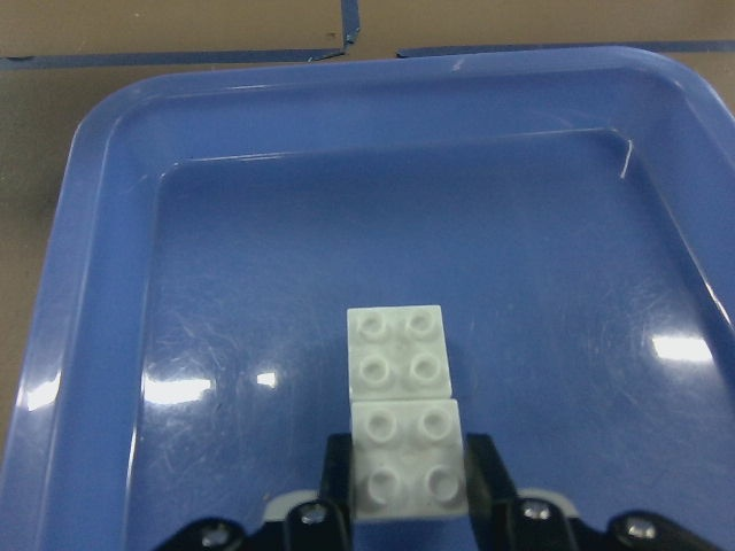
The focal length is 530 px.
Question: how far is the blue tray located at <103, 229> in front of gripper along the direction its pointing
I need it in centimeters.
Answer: Looks like 4.2 centimeters.

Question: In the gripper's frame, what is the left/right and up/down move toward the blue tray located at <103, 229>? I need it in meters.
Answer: Go 0.109 meters to the left and 0.070 meters up.

